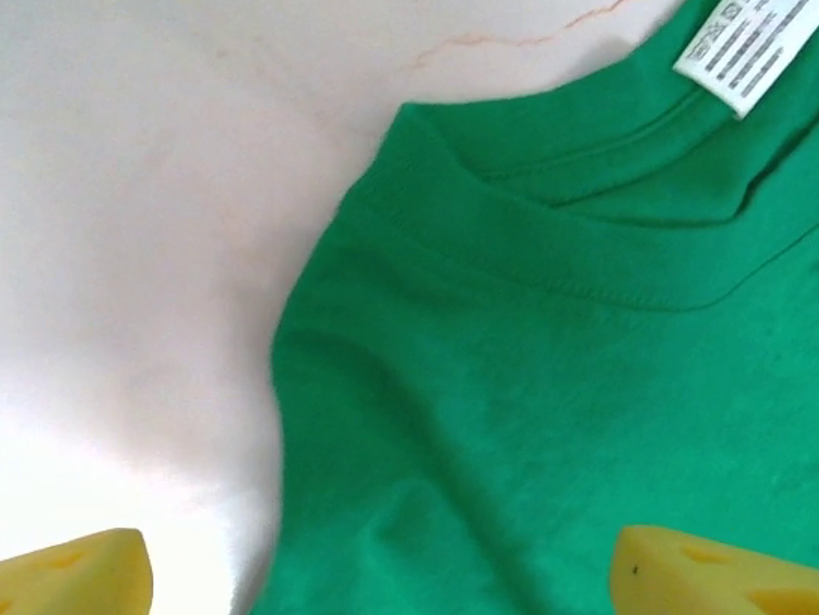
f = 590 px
**The white label at (758, 41) would fall on which page of a book spread, left or right, if the image is printed mirrored?**
left

**With the camera turning rightward, would whatever is at the centre of the current view leave the shot later or earlier than the collar at (565, 250)?**
earlier

**Turning the photo upside down by flipping it top to bottom, on which side would the collar at (565, 250) appear, left or right?**
right

**In standard image coordinates, where y grows downward, which of the collar at (565, 250) or the white label at (758, 41) has the smaller y value?**
the white label

